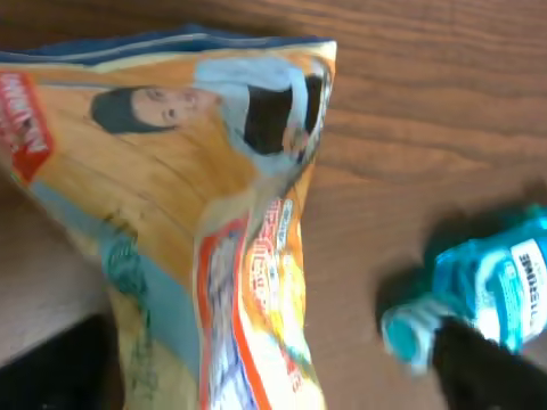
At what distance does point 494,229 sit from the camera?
9.82 inches

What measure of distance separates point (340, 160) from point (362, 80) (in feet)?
0.146

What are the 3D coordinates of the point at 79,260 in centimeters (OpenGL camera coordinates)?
(-7.3, -2.1, -13.8)

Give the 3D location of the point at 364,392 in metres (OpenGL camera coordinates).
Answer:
(0.050, -0.104, -0.204)

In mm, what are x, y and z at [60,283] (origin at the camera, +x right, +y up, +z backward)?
(-79, -29, -135)

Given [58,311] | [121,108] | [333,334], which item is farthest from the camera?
[333,334]

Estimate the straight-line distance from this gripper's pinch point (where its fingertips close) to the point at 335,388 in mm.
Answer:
124

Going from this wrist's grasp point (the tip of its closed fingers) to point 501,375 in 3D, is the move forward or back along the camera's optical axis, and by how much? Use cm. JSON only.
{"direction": "back", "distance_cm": 2.9}

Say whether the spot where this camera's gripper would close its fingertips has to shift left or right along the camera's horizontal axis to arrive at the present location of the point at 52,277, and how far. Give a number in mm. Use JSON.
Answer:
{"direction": "left", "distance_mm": 79}

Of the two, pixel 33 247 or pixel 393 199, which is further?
pixel 393 199

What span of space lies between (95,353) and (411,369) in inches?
7.48

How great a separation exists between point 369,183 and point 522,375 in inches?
5.58

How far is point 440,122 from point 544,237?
9.4 centimetres

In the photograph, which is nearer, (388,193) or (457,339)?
(457,339)

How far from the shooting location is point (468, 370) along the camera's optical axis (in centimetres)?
7.6

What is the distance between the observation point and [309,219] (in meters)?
0.183

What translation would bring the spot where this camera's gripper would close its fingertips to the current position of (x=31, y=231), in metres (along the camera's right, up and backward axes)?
(-0.085, 0.024, -0.035)

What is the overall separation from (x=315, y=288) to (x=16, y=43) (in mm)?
159

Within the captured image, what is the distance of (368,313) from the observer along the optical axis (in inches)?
7.99

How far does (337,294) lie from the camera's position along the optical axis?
0.193m

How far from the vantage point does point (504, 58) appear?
24.6cm

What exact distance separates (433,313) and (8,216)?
19.5 centimetres

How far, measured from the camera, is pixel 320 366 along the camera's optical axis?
190 millimetres

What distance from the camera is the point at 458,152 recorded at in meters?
0.230

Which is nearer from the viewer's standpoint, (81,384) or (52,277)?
(81,384)

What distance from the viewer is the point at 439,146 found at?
0.727 feet

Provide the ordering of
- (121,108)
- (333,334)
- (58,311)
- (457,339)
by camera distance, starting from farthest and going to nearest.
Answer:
(333,334) > (58,311) > (121,108) > (457,339)
